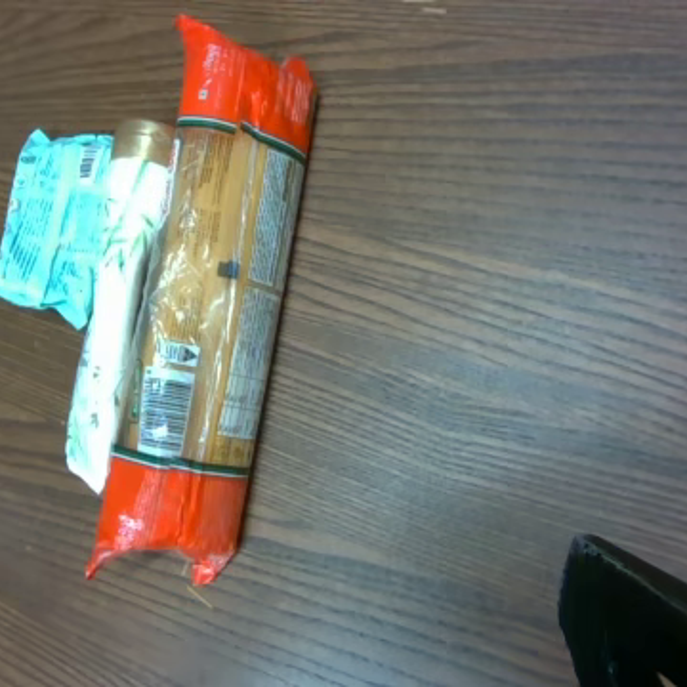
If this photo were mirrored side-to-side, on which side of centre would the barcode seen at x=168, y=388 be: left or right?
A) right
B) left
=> A
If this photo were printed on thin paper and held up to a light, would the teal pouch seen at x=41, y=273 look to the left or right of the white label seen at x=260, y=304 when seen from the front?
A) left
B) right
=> A
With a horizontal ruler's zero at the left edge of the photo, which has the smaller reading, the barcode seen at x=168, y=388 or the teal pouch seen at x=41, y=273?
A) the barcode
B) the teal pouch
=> B
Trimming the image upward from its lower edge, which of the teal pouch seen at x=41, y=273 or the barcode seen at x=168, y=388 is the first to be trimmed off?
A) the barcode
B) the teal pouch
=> A
